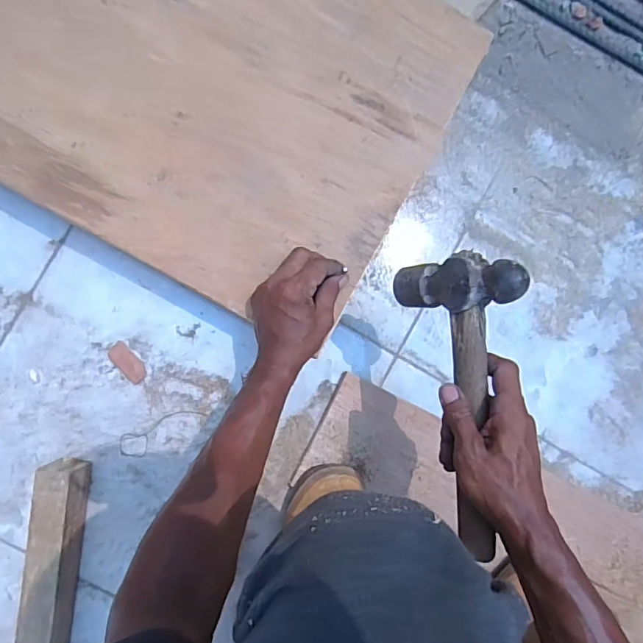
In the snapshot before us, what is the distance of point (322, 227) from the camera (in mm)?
535

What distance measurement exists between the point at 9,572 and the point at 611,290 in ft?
2.608

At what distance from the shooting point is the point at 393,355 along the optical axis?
23.92 inches

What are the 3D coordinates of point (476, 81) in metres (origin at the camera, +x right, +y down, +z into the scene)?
(0.194, -0.298, 0.644)

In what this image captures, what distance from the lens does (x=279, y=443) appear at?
58.5cm

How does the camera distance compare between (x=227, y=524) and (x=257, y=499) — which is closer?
(x=227, y=524)

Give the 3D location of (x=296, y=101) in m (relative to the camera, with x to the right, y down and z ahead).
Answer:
(-0.026, -0.228, 0.538)

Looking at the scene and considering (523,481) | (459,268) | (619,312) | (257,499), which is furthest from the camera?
(619,312)

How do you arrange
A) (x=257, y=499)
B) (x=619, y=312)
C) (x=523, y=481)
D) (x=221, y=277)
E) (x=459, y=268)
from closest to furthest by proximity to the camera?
(x=523, y=481)
(x=459, y=268)
(x=221, y=277)
(x=257, y=499)
(x=619, y=312)

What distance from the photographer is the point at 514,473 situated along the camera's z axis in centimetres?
36.1

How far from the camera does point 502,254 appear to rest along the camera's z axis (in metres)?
0.633

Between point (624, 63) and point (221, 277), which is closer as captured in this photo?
point (221, 277)

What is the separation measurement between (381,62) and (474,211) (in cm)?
20.5

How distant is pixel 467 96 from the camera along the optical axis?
643mm

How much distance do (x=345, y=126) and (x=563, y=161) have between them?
30.4cm

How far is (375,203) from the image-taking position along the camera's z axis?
543 mm

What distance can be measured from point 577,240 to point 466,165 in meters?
0.172

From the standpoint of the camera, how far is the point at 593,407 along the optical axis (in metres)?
0.631

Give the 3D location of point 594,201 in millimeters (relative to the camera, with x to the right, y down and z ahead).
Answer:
(354, -152, 654)

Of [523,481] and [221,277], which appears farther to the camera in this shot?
[221,277]

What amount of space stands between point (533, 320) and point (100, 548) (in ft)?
1.910

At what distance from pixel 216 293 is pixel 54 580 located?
33.4cm

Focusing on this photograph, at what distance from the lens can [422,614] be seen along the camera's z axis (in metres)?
0.184
